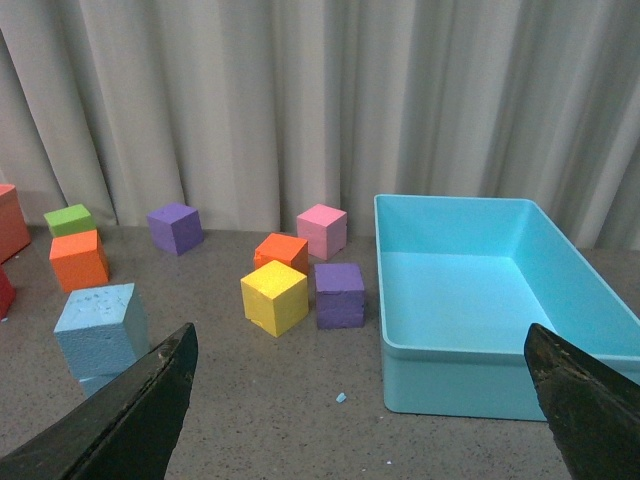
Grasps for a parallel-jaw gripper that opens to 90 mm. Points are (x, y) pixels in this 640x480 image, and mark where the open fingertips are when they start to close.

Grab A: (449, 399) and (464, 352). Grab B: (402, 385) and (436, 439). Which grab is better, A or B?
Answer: A

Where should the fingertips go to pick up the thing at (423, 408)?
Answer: [[371, 333], [392, 336]]

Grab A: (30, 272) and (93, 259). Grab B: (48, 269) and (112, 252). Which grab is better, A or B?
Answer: B

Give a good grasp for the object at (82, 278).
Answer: [[49, 267], [111, 253]]

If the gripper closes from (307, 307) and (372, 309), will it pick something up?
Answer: Yes

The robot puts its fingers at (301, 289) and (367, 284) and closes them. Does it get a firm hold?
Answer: No

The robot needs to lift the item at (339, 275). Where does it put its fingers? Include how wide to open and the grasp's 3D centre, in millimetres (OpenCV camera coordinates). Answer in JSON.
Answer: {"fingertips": [[304, 309], [374, 304]], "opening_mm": 87, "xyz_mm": [24, 76, 488]}

